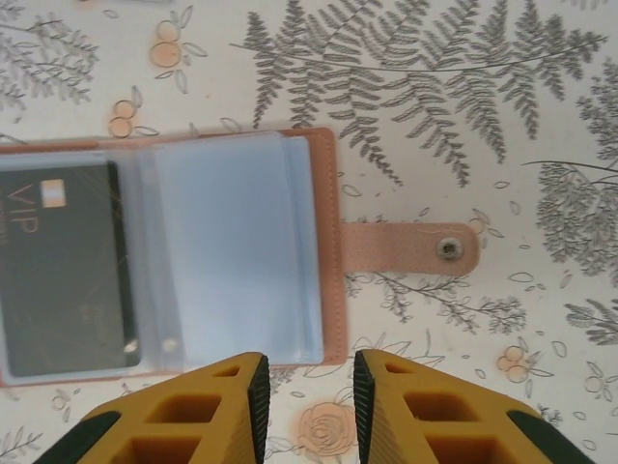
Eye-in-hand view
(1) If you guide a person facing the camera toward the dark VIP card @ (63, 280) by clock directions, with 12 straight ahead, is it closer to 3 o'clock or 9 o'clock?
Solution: 3 o'clock
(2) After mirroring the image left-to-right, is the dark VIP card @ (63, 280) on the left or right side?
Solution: right
